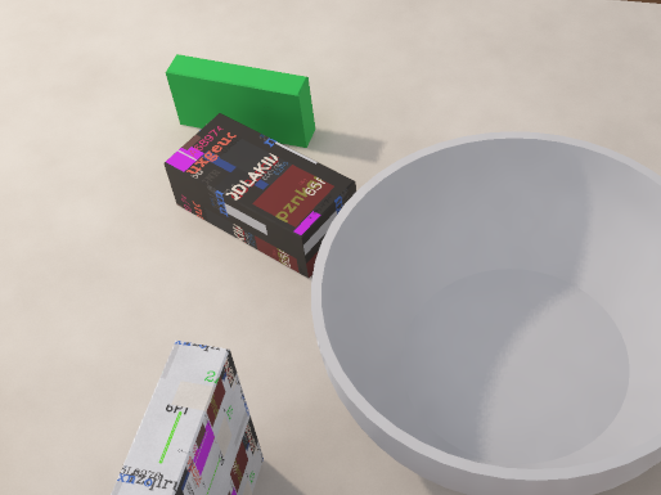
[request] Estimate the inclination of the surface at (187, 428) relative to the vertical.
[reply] roughly 90 degrees
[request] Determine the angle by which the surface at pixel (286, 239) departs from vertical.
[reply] roughly 0 degrees
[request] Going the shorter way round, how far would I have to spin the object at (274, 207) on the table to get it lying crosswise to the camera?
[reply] roughly 37 degrees
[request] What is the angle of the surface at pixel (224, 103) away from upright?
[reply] roughly 0 degrees
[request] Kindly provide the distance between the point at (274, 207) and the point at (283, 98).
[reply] roughly 3.1 in
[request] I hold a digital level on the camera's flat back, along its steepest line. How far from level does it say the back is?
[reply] roughly 39 degrees
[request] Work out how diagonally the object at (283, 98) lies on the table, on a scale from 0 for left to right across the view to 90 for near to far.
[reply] roughly 18 degrees
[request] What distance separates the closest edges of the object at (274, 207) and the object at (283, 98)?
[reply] roughly 0.6 in
